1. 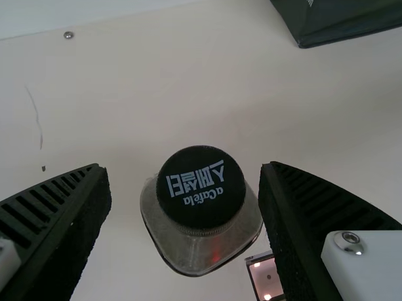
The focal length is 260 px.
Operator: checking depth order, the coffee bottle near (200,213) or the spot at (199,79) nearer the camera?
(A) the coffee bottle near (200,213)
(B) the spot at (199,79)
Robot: A
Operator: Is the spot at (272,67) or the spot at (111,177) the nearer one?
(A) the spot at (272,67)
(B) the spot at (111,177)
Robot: B
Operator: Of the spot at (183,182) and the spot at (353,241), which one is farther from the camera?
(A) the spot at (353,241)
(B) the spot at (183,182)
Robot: B
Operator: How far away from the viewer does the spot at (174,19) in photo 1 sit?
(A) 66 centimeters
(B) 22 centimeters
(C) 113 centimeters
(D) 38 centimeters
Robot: D
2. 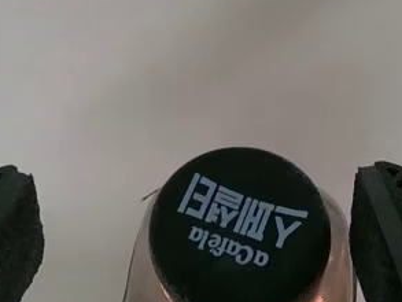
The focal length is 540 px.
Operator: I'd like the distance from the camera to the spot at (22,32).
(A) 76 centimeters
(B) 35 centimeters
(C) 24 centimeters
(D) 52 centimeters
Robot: B
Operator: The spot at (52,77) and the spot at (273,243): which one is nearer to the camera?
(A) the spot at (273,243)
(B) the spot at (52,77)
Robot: A
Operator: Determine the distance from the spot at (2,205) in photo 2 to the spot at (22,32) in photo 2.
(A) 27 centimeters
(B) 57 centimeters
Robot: A
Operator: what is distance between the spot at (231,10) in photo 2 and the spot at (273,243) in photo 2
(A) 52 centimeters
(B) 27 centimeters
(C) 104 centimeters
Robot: B
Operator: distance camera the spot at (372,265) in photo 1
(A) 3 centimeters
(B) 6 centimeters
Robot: B
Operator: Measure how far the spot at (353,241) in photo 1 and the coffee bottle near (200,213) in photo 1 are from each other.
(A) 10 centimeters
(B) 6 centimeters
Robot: B
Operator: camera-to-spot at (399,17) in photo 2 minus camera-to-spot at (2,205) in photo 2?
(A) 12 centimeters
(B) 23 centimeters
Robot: B
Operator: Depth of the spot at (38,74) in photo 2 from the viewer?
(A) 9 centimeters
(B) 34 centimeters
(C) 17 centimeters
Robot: B
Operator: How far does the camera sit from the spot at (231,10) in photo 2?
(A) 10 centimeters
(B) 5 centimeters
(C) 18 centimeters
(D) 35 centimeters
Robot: D
